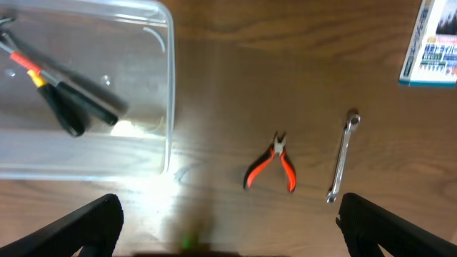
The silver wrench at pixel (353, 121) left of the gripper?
No.

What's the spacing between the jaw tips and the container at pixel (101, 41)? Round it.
I estimate 0.30 m.

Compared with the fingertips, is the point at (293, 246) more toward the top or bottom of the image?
The point at (293, 246) is nearer the bottom of the image than the fingertips.

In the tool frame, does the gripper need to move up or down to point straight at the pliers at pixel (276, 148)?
Move the gripper down.

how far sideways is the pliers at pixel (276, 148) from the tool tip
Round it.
Close to 0.08 m right.

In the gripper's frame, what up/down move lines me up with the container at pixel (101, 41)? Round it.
It's 0.05 m up in the gripper's frame.

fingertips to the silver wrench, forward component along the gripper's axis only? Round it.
Approximately 0.27 m.

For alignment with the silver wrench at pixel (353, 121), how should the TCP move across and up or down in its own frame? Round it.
It's 0.20 m right and 0.07 m down.

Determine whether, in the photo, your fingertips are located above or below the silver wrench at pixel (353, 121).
The fingertips appear below the silver wrench at pixel (353, 121) in the photo.

